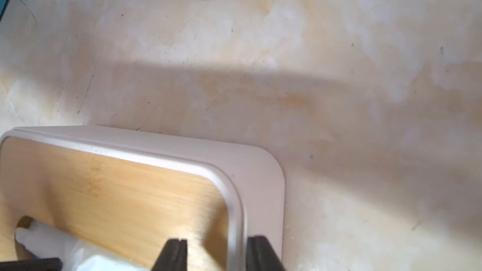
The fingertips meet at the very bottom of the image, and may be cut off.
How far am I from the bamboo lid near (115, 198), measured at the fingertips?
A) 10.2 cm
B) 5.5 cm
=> B) 5.5 cm
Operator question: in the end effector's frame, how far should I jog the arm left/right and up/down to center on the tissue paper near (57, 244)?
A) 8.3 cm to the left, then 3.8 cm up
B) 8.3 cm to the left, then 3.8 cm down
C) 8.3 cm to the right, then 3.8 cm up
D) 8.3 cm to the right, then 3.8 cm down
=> B) 8.3 cm to the left, then 3.8 cm down
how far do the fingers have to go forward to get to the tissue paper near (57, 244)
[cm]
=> 3.4 cm
